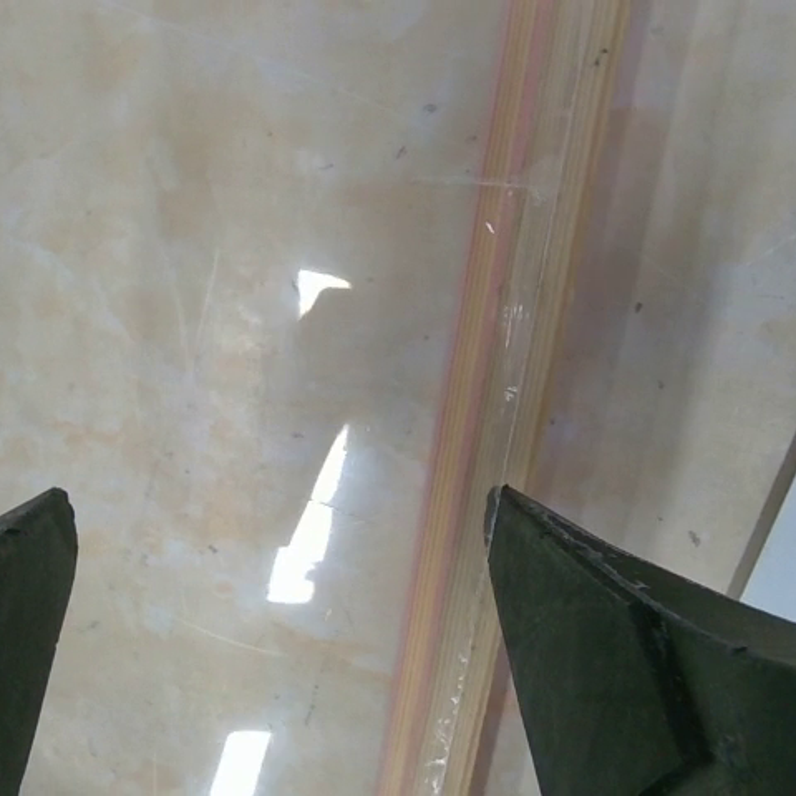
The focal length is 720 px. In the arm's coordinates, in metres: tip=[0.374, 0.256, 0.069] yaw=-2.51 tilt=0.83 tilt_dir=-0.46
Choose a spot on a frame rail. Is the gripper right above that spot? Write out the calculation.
Frame rail: at (491, 413)
Going straight down, the gripper lands at: (365, 453)
Offset right in the image ≈ 0.033 m
Offset up in the image ≈ 0.014 m
Image right, in the arm's axes = (cos(yaw), sin(yaw)) = (cos(-2.51), sin(-2.51)) = (-0.807, -0.590)
Image up, in the arm's axes = (-sin(yaw), cos(yaw)) = (0.590, -0.807)
Move = offset right × image right + offset up × image up = 0.033 × (-0.807, -0.590) + 0.014 × (0.590, -0.807) = (-0.018, -0.031) m
New position = tip + move = (0.374, 0.256) + (-0.018, -0.031) = (0.356, 0.225) m
Distance to move = √((-0.018)² + (-0.031)²) = 0.036 m
Lined up (within 0.02 m)? 0.036 ≥ 0.02, so no
